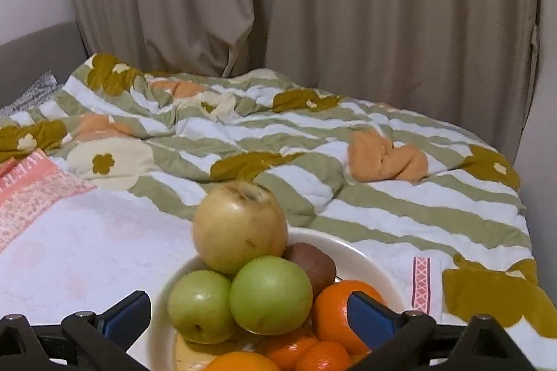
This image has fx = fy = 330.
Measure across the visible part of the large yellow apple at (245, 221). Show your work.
True size ≈ 6.6 cm
Opposite edges: (194, 243), (280, 207)
Apparent size = √((280 - 194)² + (243 - 207)²) = 93 px
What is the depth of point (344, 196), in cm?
68.5
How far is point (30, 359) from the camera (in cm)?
5.6
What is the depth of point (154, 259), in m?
0.309
